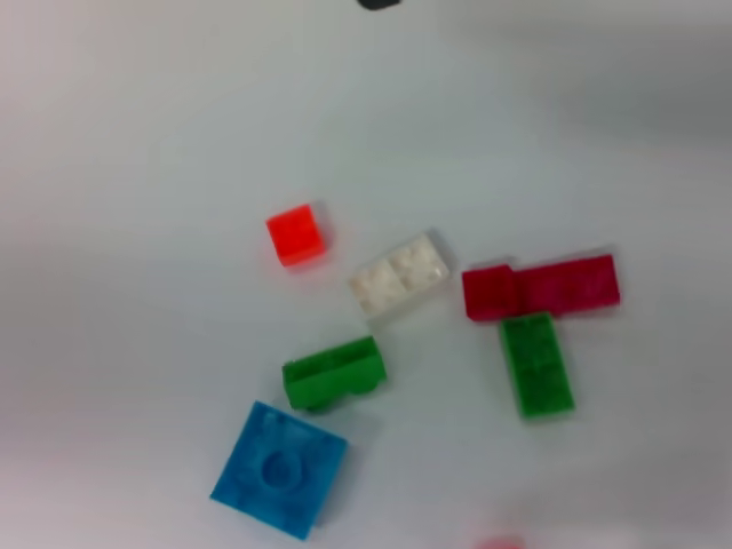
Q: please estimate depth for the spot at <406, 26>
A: approx. 27.2 cm
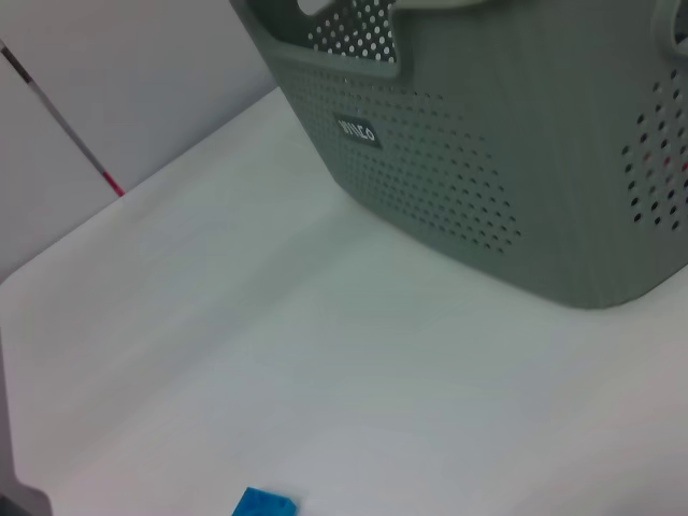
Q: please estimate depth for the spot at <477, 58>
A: approx. 27.8 cm
